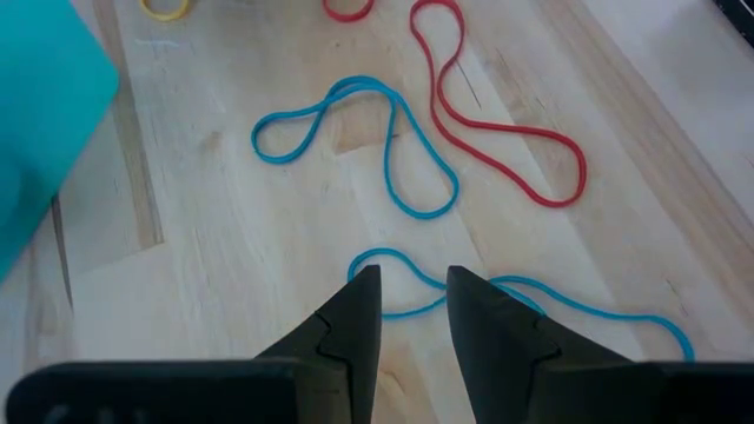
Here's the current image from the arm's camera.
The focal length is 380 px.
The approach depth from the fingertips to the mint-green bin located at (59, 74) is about 7.7 cm.
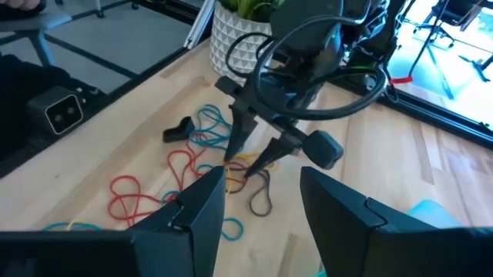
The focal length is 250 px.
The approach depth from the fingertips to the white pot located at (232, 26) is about 38.0 cm.
